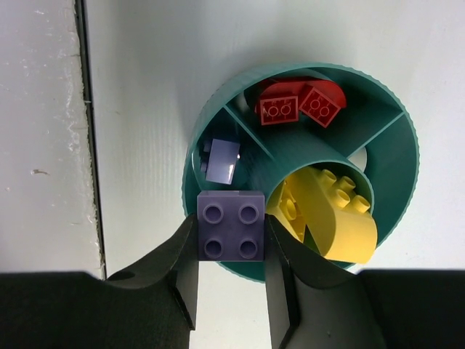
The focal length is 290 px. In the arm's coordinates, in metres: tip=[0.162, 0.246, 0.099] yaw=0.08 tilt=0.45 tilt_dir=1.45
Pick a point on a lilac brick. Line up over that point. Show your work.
Lilac brick: pixel (231, 216)
Spot straight below the gripper: (232, 219)
Offset right in the image: about -0.002 m
Offset up in the image: about 0.010 m
Image right, in the arm's axes = (cos(yaw), sin(yaw)) = (cos(0.08), sin(0.08)) = (0.997, 0.080)
Image up, in the arm's axes = (-sin(yaw), cos(yaw)) = (-0.080, 0.997)
Move = offset right * image right + offset up * image up = -0.002 * (0.997, 0.080) + 0.010 * (-0.080, 0.997) = (-0.003, 0.010) m
Goal = tip + move = (0.162, 0.246) + (-0.003, 0.010) = (0.159, 0.256) m
Length of the move = sqrt((-0.003)^2 + 0.010^2) = 0.010 m
Lined up already (within 0.02 m)? 0.010 < 0.02, so yes
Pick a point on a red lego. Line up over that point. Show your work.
Red lego: pixel (278, 109)
Spot straight below the gripper: (232, 219)
Offset right in the image: about 0.033 m
Offset up in the image: about 0.048 m
Image right, in the arm's axes = (cos(yaw), sin(yaw)) = (cos(0.08), sin(0.08)) = (0.997, 0.080)
Image up, in the arm's axes = (-sin(yaw), cos(yaw)) = (-0.080, 0.997)
Move = offset right * image right + offset up * image up = 0.033 * (0.997, 0.080) + 0.048 * (-0.080, 0.997) = (0.029, 0.050) m
Goal = tip + move = (0.162, 0.246) + (0.029, 0.050) = (0.191, 0.296) m
Length of the move = sqrt(0.029^2 + 0.050^2) = 0.058 m
Lined up already (within 0.02 m)? 0.058 >= 0.02, so no
